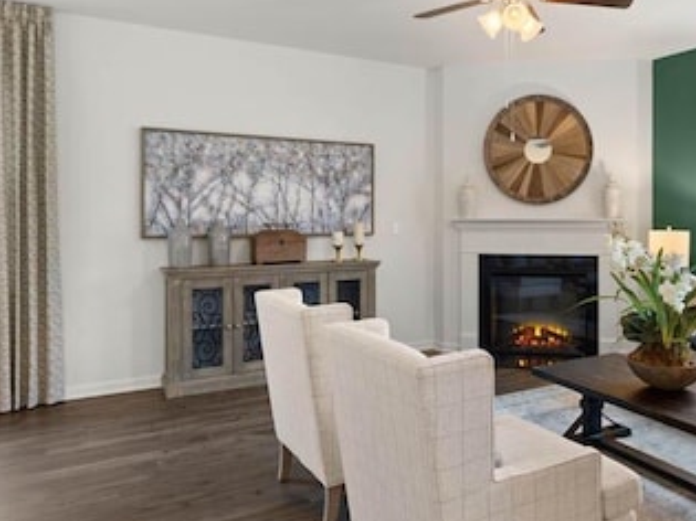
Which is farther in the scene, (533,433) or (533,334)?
(533,334)

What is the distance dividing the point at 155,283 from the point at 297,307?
2762 millimetres

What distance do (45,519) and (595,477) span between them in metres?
2.42

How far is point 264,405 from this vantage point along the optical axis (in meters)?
4.61

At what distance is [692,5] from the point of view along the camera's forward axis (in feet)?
11.9

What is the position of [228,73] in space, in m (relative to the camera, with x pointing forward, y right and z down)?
(5.18, -0.91, -1.52)

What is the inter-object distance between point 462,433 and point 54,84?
166 inches

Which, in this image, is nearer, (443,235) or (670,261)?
(670,261)

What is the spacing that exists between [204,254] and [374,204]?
1.50m

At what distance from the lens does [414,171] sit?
587cm

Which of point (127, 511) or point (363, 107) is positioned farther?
point (363, 107)

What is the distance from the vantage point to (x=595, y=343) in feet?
17.0

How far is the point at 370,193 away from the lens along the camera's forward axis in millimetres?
5696

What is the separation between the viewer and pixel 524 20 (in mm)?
2797

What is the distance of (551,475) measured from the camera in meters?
1.77

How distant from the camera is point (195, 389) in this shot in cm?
494

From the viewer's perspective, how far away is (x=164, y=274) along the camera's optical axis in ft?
15.9

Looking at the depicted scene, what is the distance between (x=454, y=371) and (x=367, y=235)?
4176 mm

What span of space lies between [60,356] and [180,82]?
83.7 inches

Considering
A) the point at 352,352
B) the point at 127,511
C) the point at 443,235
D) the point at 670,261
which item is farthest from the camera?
the point at 443,235

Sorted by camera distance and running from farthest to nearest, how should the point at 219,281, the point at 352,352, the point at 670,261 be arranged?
the point at 219,281, the point at 670,261, the point at 352,352

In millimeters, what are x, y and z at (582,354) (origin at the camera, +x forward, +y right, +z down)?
(5216, 2049, 825)

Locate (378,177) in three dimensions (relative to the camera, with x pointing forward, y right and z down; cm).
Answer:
(574, 31, -77)
